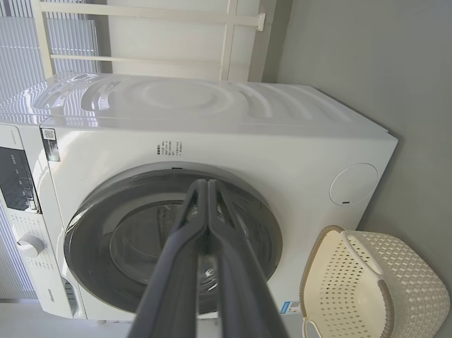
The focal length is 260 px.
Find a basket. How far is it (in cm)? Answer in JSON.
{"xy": [356, 278], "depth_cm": 59.5}
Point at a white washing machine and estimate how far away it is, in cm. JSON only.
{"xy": [100, 143], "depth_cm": 45.6}
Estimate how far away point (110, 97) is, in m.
0.58
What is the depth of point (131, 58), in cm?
111.7
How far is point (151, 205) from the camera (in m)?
0.51
